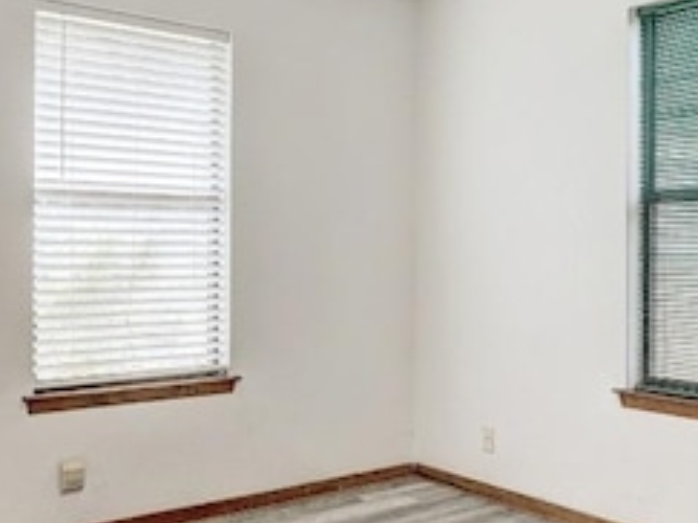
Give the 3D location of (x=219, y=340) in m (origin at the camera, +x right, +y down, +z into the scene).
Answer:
(-0.58, 0.37, 4.19)

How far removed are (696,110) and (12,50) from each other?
2688 mm

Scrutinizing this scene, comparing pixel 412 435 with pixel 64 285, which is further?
pixel 412 435

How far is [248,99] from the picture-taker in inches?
165

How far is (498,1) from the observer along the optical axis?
4.27m

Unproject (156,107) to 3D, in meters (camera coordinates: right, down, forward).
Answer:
(-0.82, -0.67, 3.98)

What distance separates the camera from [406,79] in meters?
4.75

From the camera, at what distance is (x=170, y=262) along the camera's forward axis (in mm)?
4028

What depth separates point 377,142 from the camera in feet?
15.2

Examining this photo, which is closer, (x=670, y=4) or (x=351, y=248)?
(x=670, y=4)

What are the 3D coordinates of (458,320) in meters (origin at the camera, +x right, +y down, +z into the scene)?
(0.57, 0.30, 4.50)

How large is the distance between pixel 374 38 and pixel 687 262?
2.07 meters

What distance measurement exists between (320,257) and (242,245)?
1.40 feet

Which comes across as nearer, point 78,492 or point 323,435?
point 78,492

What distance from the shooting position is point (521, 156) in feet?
13.5

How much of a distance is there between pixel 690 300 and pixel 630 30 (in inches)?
45.5

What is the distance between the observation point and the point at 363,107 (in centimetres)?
458

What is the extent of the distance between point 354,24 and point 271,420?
2031 millimetres

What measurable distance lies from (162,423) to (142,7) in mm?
1795

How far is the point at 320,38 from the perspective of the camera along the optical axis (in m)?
4.43

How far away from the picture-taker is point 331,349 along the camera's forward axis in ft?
14.7
